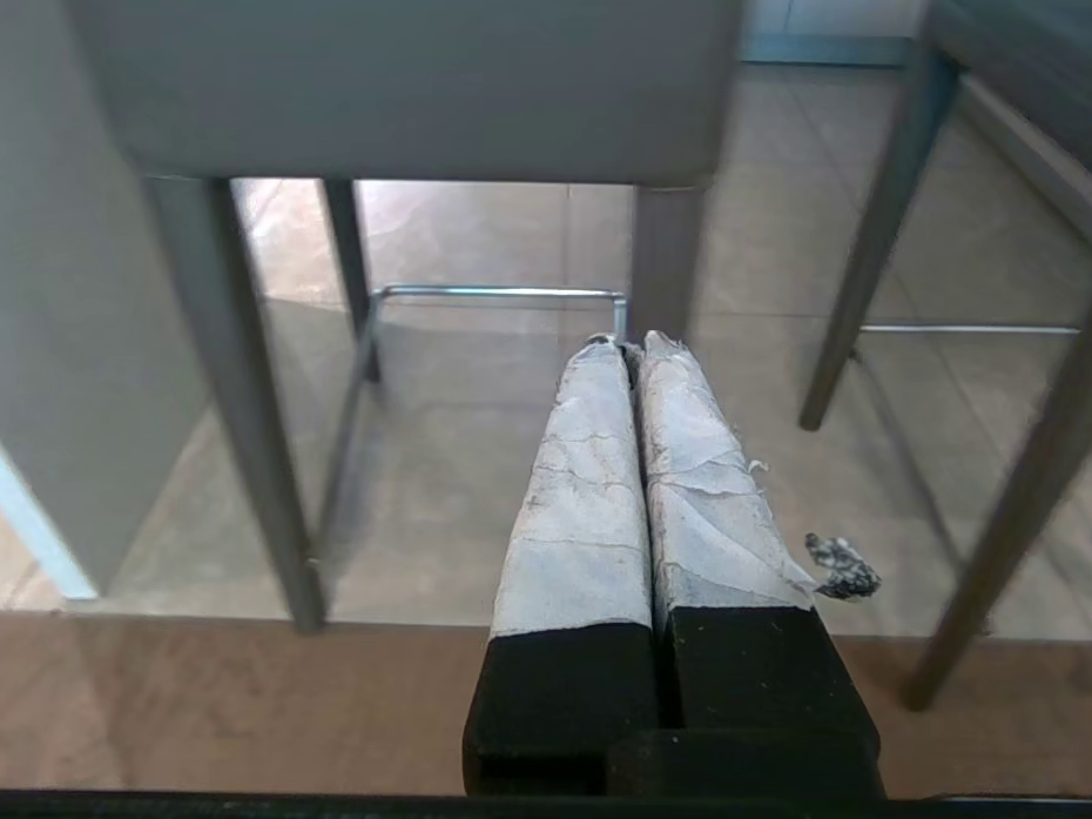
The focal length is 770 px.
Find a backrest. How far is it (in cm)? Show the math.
Location: (518, 76)
Endpoints: (95, 78), (728, 78)
Span in pixels = 728 − 95 = 633 px
Real span ≈ 35.9 cm
Distance from the camera = focal length × real span / span in pixels = 770 × 35.9 / 633 = 43.7 cm
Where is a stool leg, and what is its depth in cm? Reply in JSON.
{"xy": [930, 82], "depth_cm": 73.9}
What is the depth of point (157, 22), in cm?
40.7
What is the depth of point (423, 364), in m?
1.159
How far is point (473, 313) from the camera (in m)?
1.261
